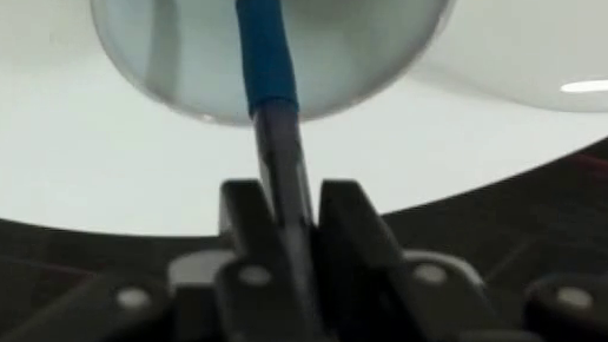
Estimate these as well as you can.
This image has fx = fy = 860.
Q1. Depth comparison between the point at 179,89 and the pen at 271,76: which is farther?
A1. point at 179,89

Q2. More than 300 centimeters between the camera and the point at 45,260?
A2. No.

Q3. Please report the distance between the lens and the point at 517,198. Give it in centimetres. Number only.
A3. 180.6

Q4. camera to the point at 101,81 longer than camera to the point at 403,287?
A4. Yes.

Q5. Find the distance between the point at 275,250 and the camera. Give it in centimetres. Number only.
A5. 14.0

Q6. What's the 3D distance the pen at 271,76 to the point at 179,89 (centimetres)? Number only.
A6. 5.1

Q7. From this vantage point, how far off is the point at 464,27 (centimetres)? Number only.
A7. 36.1

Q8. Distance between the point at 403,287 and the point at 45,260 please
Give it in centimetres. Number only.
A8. 170.9

